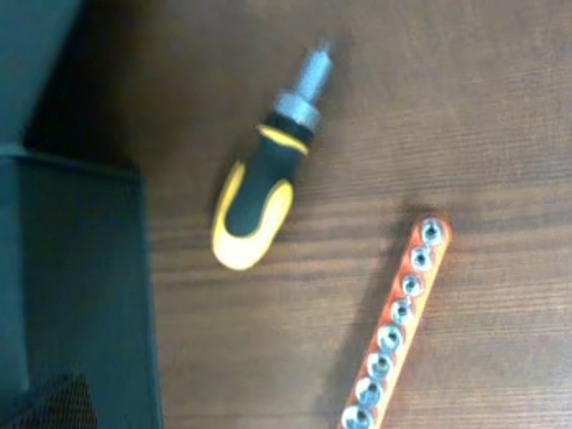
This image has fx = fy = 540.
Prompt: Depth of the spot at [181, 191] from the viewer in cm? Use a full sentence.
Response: The z-distance from the camera to the spot at [181, 191] is 29.7 cm.

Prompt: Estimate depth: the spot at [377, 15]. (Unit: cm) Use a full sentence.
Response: Measured from the camera, the spot at [377, 15] is 26.1 cm away.

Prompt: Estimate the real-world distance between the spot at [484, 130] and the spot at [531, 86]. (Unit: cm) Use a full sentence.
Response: The spot at [484, 130] and the spot at [531, 86] are 2.9 cm apart.

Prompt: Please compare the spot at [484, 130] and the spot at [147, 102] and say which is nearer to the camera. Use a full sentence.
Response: Looking at the spot at [484, 130] and the spot at [147, 102], what sits nearer the lens is the spot at [484, 130].

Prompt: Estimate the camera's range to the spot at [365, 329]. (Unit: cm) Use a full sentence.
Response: In this image, the depth of the spot at [365, 329] is roughly 25.7 cm.

